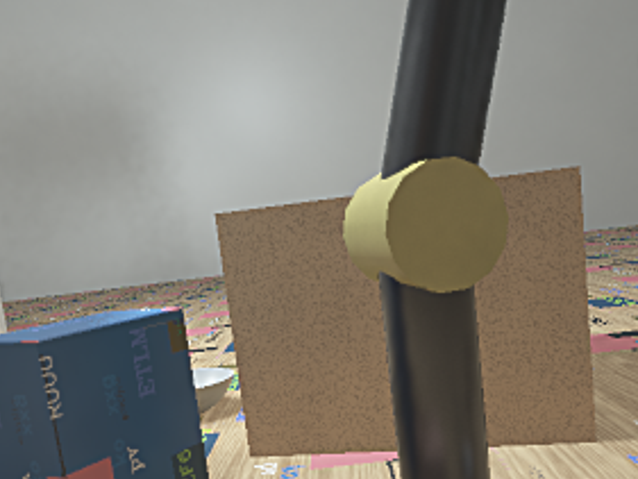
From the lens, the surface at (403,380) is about 397 millimeters away.
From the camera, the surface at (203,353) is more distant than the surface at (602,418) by 687 millimeters.
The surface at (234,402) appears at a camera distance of 896 millimeters.
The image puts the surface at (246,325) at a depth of 656 millimeters.
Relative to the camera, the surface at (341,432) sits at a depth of 639 millimeters.
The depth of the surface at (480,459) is 397 millimeters.
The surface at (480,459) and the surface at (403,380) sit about 62 millimeters from each other.
